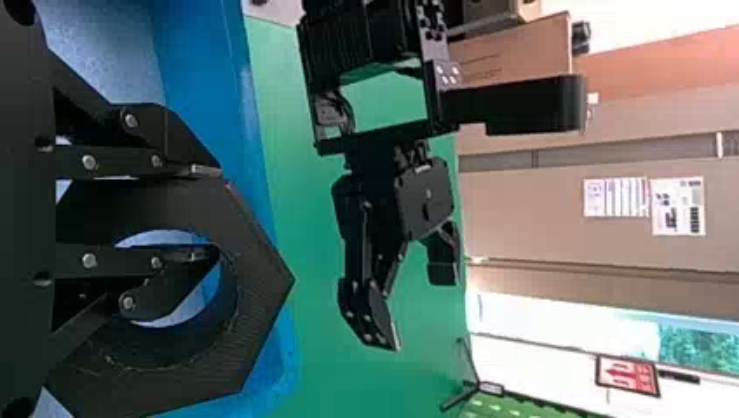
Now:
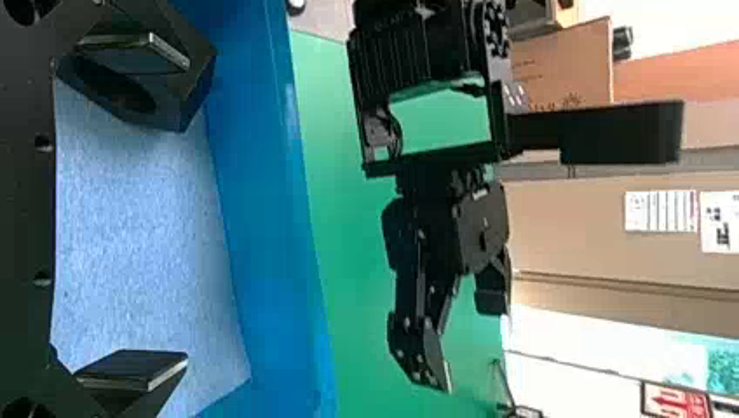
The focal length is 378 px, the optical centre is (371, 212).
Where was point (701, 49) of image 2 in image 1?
[651, 44]
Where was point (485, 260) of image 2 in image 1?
[429, 229]
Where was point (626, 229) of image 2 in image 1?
[585, 214]
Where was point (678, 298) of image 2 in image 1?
[632, 279]
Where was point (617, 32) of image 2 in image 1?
[576, 26]
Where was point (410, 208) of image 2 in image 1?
[356, 181]
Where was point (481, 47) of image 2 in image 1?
[416, 31]
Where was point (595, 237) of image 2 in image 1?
[557, 223]
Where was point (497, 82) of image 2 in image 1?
[430, 62]
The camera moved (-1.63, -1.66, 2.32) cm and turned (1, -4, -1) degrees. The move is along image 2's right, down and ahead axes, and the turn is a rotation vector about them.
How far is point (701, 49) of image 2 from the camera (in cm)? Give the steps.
Same point in image 1: (651, 44)
Lens distortion: small
With the camera's turn undone = (651, 44) rotated by (-1, 4, 1) degrees = (695, 48)
Disparity in x = 695 - 701 = -6 px, too small to triangulate
Depth ≈ 199.2 cm
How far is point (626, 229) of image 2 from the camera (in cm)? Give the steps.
Same point in image 1: (585, 214)
Lens distortion: small
With the camera's turn undone = (585, 214) rotated by (-1, 4, 1) degrees = (621, 225)
Disparity in x = 621 - 626 = -5 px, too small to triangulate
Depth ≈ 201.7 cm
